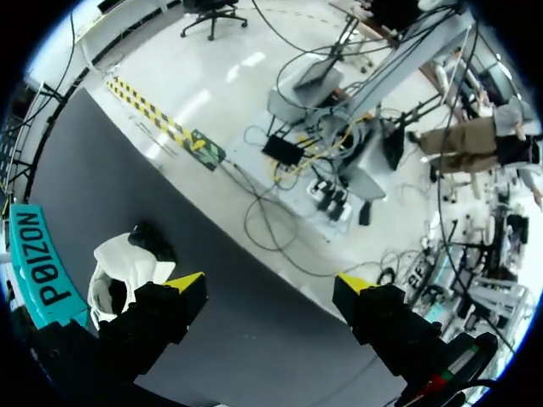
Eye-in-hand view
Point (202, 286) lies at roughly 9.3 cm from the camera.
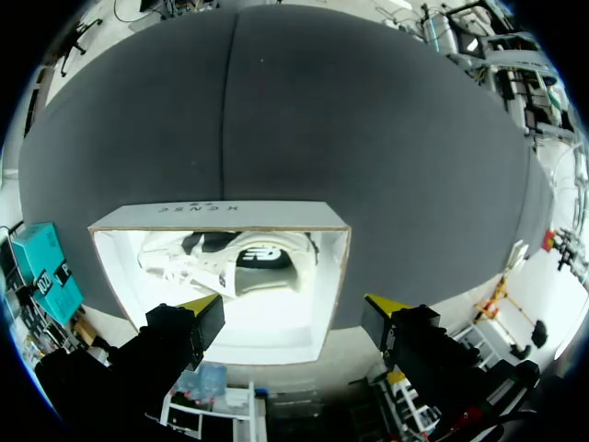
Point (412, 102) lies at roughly 24.8 cm from the camera.
